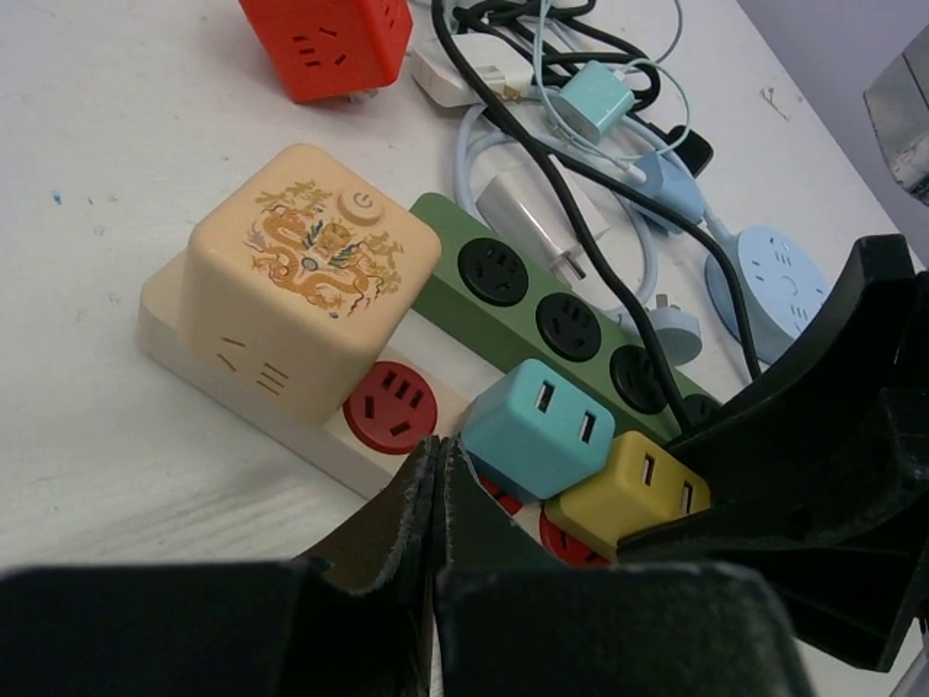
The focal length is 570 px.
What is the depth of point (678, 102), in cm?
49.3
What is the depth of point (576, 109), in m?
0.364
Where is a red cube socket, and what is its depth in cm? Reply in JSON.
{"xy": [330, 47], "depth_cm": 26.2}
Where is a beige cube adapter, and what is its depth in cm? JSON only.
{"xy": [308, 267], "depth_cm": 15.3}
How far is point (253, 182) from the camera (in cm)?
15.4
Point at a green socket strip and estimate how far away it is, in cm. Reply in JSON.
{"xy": [501, 334], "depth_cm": 26.0}
